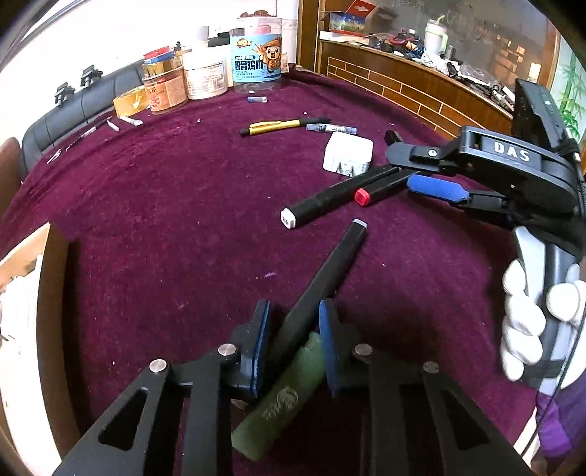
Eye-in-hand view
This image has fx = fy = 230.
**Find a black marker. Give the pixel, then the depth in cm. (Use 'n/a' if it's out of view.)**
[325, 272], 14 centimetres

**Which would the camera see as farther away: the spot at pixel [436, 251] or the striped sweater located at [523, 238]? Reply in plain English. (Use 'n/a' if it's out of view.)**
n/a

